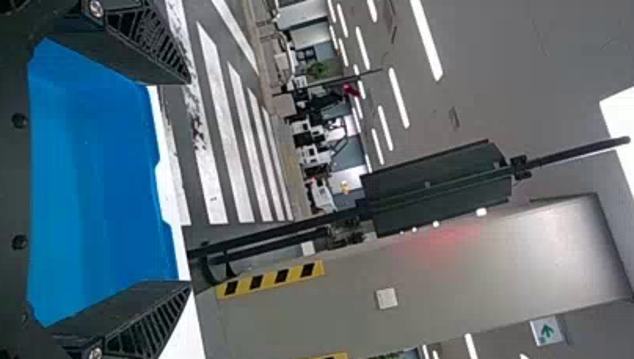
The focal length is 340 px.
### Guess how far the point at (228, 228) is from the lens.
304 centimetres or so.

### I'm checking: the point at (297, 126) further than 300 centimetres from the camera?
yes

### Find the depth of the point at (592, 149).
It's about 159 centimetres away.

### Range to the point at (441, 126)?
494 centimetres.

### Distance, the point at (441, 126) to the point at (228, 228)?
I get 344 centimetres.

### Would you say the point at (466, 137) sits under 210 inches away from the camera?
yes

